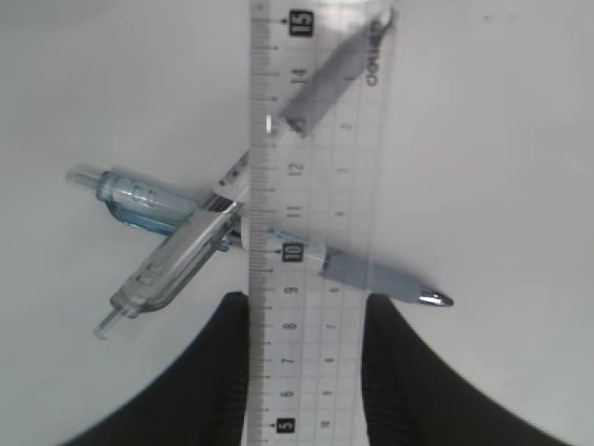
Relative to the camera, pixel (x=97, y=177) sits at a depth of 16.5 cm.
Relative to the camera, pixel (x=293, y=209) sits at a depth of 11.3 cm.
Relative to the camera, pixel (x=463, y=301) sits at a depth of 18.8 cm.
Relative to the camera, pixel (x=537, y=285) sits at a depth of 19.0 cm.
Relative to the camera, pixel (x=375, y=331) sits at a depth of 9.6 cm.
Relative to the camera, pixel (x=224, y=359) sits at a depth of 8.6 cm.
